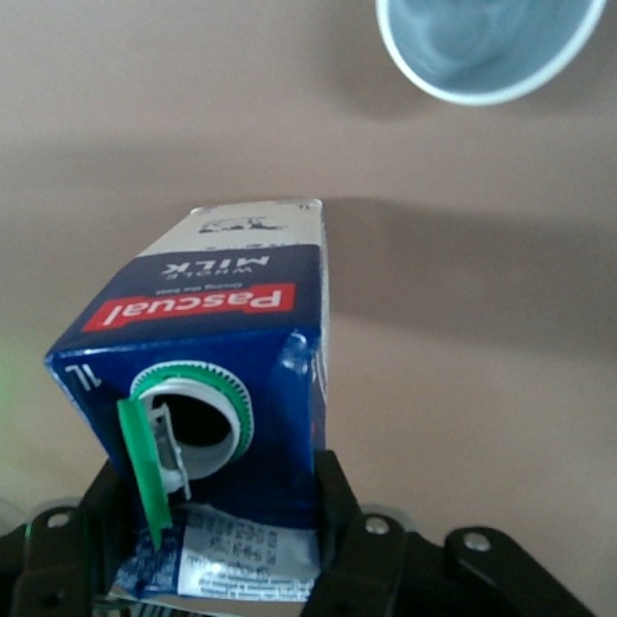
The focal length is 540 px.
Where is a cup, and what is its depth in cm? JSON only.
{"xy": [480, 25], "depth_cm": 28.9}
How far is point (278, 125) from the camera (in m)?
0.334
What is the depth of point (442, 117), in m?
0.314
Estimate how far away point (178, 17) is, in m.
0.317
